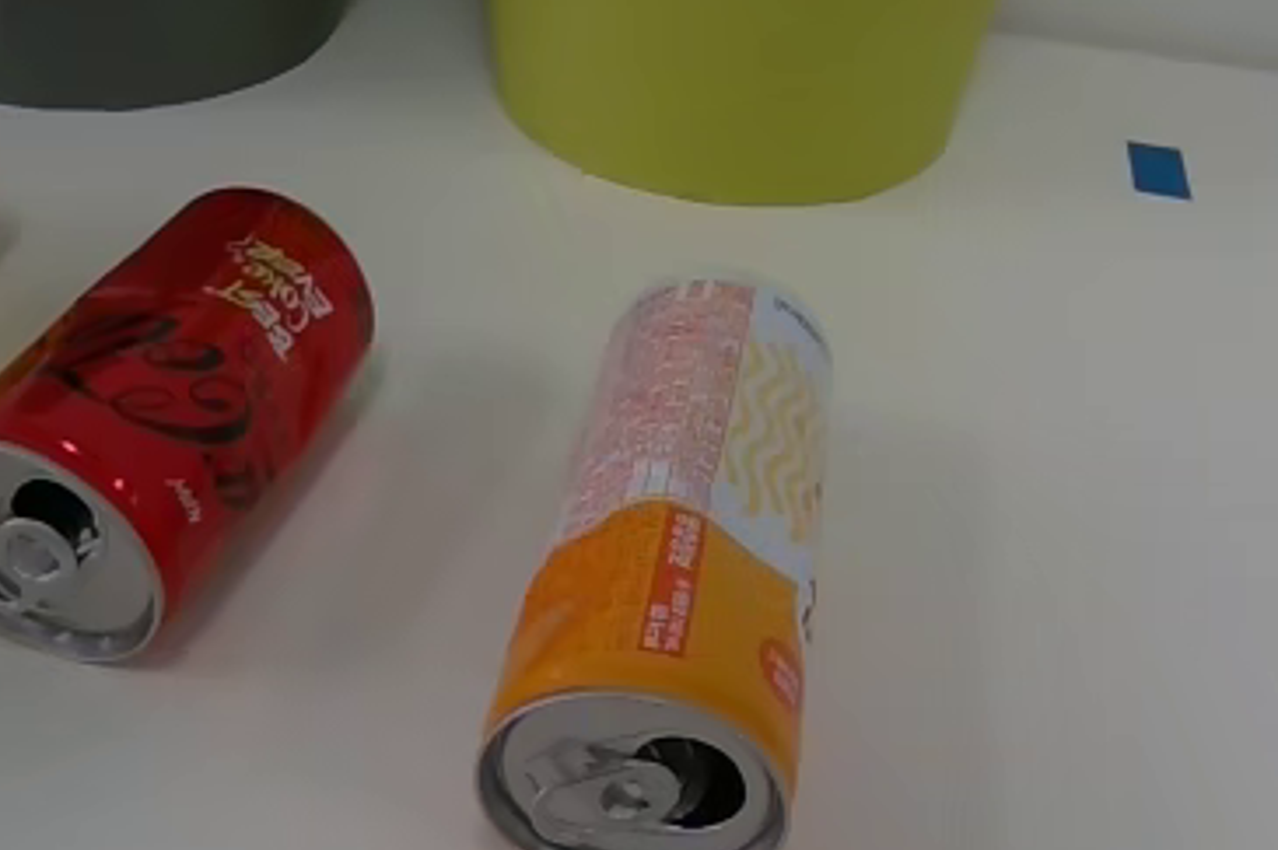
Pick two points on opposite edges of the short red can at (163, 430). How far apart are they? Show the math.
Actual size ≈ 5.0 cm
Opposite edges: (58, 325), (246, 513)
Apparent size = sqrt((246 - 58)^2 + (513 - 325)^2) = 266 px
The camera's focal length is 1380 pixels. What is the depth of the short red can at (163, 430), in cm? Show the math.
Depth = focal length * actual size / apparent size = 1380 * 5.0 / 266 = 25.9 cm
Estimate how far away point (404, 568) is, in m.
0.299
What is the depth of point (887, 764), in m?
0.270
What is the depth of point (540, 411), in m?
0.341
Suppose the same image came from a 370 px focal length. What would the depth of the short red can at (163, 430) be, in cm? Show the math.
Depth = focal length * actual size / apparent size = 370 * 5.0 / 266 = 7.0 cm
